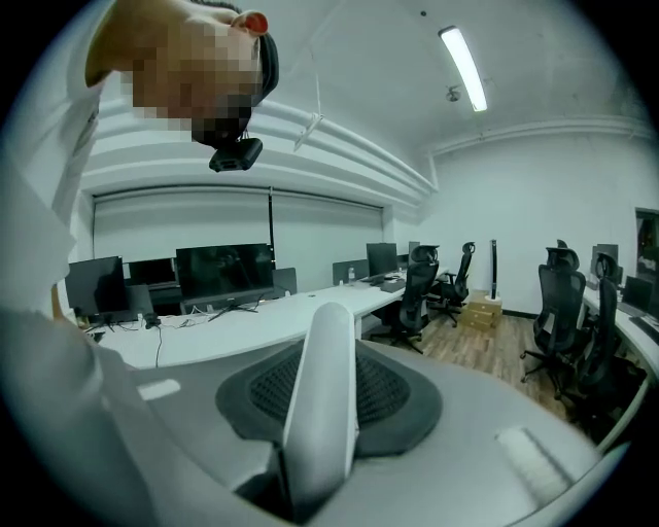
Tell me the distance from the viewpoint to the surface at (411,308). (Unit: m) about 1.35 m
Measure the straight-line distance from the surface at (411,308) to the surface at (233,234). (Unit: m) about 1.77 m
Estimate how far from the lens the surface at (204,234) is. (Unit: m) about 1.09 m
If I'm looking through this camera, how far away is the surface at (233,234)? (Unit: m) about 1.24 m
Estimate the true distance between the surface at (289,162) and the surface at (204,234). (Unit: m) about 0.99 m
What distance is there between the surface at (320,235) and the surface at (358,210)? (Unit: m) about 0.76 m
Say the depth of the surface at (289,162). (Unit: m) about 1.25 m
